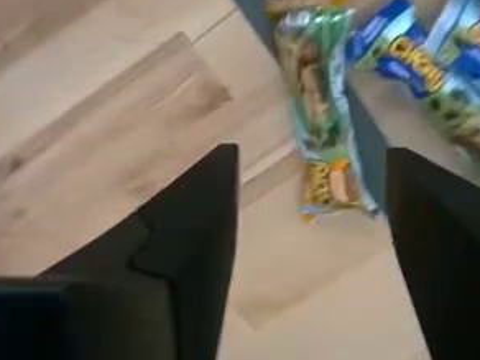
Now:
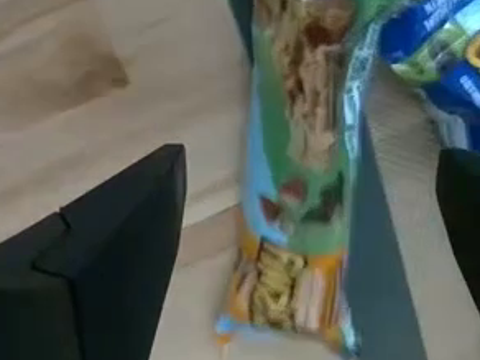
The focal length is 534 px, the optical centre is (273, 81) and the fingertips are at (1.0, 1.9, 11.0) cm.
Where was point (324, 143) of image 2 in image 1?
[321, 109]
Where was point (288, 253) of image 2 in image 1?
[321, 164]
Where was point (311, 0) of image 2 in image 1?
[298, 48]
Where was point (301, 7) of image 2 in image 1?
[295, 51]
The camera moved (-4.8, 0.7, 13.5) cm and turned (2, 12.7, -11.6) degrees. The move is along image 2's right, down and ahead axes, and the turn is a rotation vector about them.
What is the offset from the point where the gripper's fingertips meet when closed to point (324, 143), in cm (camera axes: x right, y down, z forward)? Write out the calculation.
Match in image 1: (321, 109)
Lens distortion: small
With the camera's turn undone = (321, 109) rotated by (-2, -12.7, 11.6) degrees = (194, 125)
Parallax in x = 194 - 324 = -130 px
Pixels from centre = 194 - 273 = -79 px
Depth = (focal length × move right - pixels from centre × move ahead) / parallax = (534 × (-4.8) - (-79) × 13.5) / (-130) = (-2563.2 - (-1066.5)) / (-130) = -1496.7 / (-130) = 11.5 cm
Right of the camera = (x - centre x) × depth / focal length = (324 - 273) × 11.5 / 534 = 1.1 cm
Down from the camera = (y - centre y) × depth / focal length = (143 - 81) × 11.5 / 534 = 1.3 cm
From the fingertips = (right, down, depth) - fingertips = (1.1, 1.3, 11.5) - (1.0, 1.9, 11.0) = (0.1, -0.6, 0.5) cm
Between the fingers? maybe
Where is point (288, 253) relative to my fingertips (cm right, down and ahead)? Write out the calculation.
Match in image 1: (321, 164)
Lens distortion: small
With the camera's turn undone = (321, 164) rotated by (-2, -12.7, 11.6) degrees = (183, 180)
Parallax in x = 183 - 288 = -105 px
Pixels from centre = 183 - 273 = -90 px
Depth = (focal length × move right - pixels from centre × move ahead) / parallax = (534 × (-4.8) - (-90) × 13.5) / (-105) = (-2563.2 - (-1215)) / (-105) = -1348.2 / (-105) = 12.8 cm
Right of the camera = (x - centre x) × depth / focal length = (288 - 273) × 12.8 / 534 = 0.4 cm
Down from the camera = (y - centre y) × depth / focal length = (253 - 81) × 12.8 / 534 = 4.1 cm
From the fingertips = (right, down, depth) - fingertips = (0.4, 4.1, 12.8) - (1.0, 1.9, 11.0) = (-0.6, 2.2, 1.8) cm
Between the fingers? no
